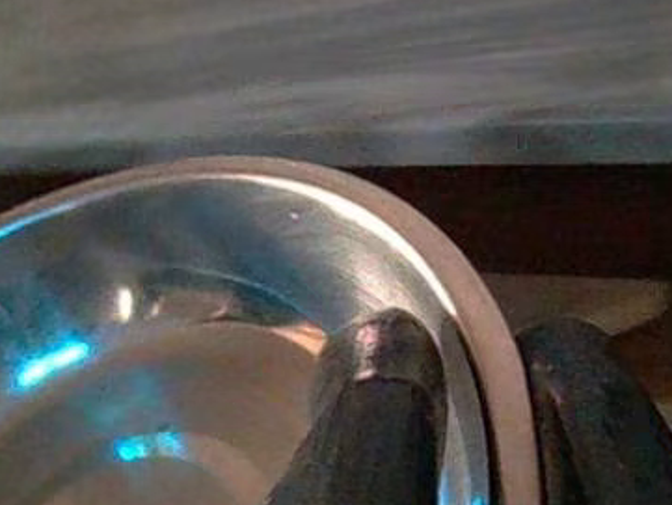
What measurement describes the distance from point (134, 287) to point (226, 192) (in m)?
0.037

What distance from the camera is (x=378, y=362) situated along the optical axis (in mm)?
85

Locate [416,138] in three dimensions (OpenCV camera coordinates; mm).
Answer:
(26, -37, 247)

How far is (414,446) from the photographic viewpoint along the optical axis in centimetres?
7.0

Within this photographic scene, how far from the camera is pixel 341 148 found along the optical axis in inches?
10.12

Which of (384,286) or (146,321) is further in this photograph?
(146,321)

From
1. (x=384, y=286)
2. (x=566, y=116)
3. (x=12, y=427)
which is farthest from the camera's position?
(x=566, y=116)

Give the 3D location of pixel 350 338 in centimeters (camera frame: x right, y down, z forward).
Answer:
(0.2, 1.1, 9.5)

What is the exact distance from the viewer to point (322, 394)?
0.086m

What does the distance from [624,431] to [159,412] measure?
11.8 centimetres

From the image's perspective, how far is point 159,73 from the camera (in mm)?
344

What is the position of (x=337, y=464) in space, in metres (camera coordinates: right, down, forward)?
(0.000, 0.019, 0.067)

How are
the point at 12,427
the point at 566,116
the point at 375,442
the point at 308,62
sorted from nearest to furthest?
the point at 375,442, the point at 12,427, the point at 566,116, the point at 308,62

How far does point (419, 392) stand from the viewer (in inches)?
3.11

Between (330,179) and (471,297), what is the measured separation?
4.3 cm

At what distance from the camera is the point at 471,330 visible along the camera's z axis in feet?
0.319

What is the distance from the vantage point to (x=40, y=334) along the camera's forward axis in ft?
0.575

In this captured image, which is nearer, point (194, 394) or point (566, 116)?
point (194, 394)

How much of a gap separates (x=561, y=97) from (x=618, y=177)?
37mm

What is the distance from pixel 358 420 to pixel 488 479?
0.055 feet

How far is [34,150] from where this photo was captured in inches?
12.21

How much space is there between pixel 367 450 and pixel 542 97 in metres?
0.202

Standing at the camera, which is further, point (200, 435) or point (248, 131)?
point (248, 131)
